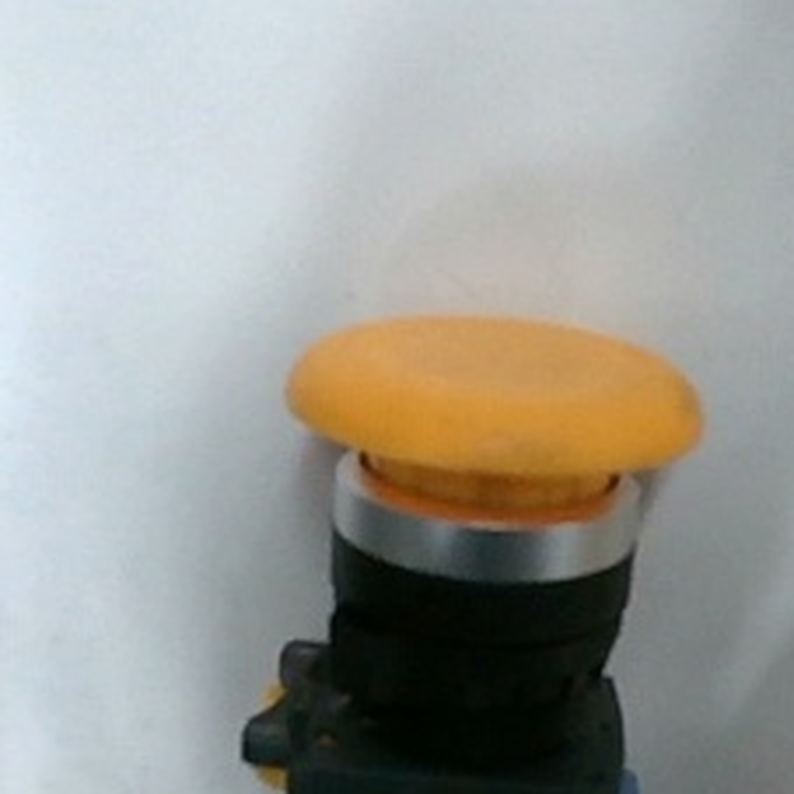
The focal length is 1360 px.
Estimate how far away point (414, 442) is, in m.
0.124
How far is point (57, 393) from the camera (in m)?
0.143
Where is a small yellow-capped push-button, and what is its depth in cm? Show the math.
Location: (487, 414)
Edges: (287, 397), (702, 429)
Size in the image = √((702 − 287)² + (429 − 397)²) = 416 px
Real size ≈ 4.0 cm
Depth = focal length × real size / size in the image = 1360 × 4.0 / 416 = 13.1 cm
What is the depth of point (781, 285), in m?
0.143
